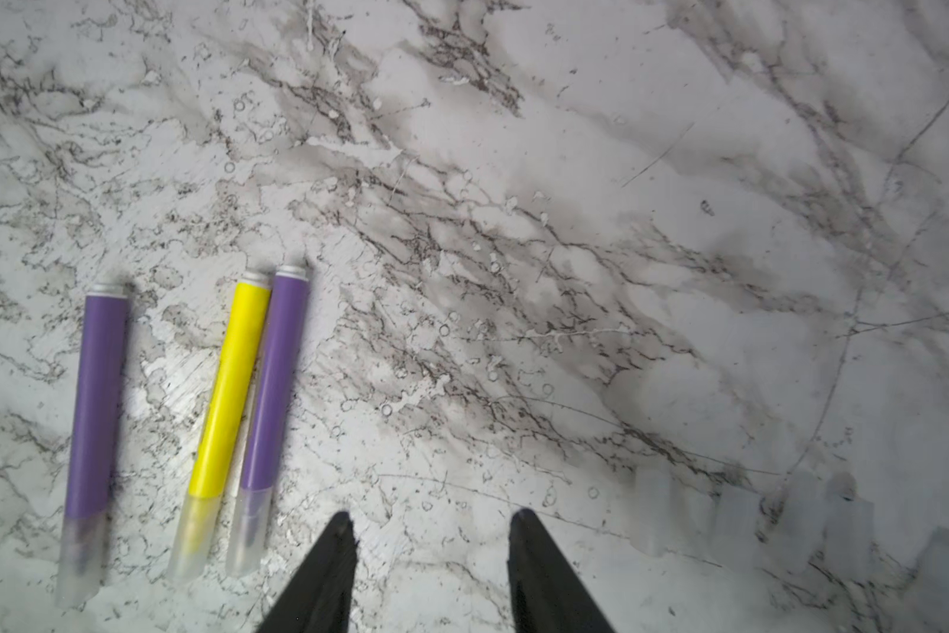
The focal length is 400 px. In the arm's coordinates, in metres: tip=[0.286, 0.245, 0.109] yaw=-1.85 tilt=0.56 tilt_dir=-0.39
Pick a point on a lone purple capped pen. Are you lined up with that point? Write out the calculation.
Lone purple capped pen: at (94, 397)
Going straight down, the gripper lands at: (423, 442)
Gap right in the picture ≈ -0.150 m
Gap up in the picture ≈ 0.023 m
Picture right, in the arm's axes = (cos(yaw), sin(yaw)) = (cos(-1.85), sin(-1.85)) = (-0.276, -0.961)
Picture up, in the arm's axes = (-sin(yaw), cos(yaw)) = (0.961, -0.276)
Move = gap right × picture right + gap up × picture up = -0.150 × (-0.276, -0.961) + 0.023 × (0.961, -0.276) = (0.064, 0.138) m
Target = tip + move = (0.286, 0.245) + (0.064, 0.138) = (0.350, 0.383) m
Distance to move = √(0.064² + 0.138²) = 0.152 m
Lined up (within 0.02 m)? 0.152 ≥ 0.02, so no
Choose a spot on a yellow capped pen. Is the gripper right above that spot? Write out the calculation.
Yellow capped pen: at (230, 391)
Going straight down, the gripper lands at: (423, 442)
Gap right in the picture ≈ -0.089 m
Gap up in the picture ≈ 0.025 m
Picture right, in the arm's axes = (cos(yaw), sin(yaw)) = (cos(-1.85), sin(-1.85)) = (-0.276, -0.961)
Picture up, in the arm's axes = (-sin(yaw), cos(yaw)) = (0.961, -0.276)
Move = gap right × picture right + gap up × picture up = -0.089 × (-0.276, -0.961) + 0.025 × (0.961, -0.276) = (0.049, 0.079) m
Target = tip + move = (0.286, 0.245) + (0.049, 0.079) = (0.335, 0.324) m
Distance to move = √(0.049² + 0.079²) = 0.093 m
Lined up (within 0.02 m)? 0.093 ≥ 0.02, so no
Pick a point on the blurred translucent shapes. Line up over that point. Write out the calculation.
Blurred translucent shapes: at (803, 515)
Going straight down, the gripper lands at: (423, 442)
Gap right in the picture ≈ 0.197 m
Gap up in the picture ≈ -0.035 m
Picture right, in the arm's axes = (cos(yaw), sin(yaw)) = (cos(-1.85), sin(-1.85)) = (-0.276, -0.961)
Picture up, in the arm's axes = (-sin(yaw), cos(yaw)) = (0.961, -0.276)
Move = gap right × picture right + gap up × picture up = 0.197 × (-0.276, -0.961) + (-0.035) × (0.961, -0.276) = (-0.088, -0.180) m
Target = tip + move = (0.286, 0.245) + (-0.088, -0.180) = (0.198, 0.065) m
Distance to move = √((-0.088)² + (-0.180)²) = 0.200 m
Lined up before the move (within 0.02 m)? 0.200 ≥ 0.02, so no
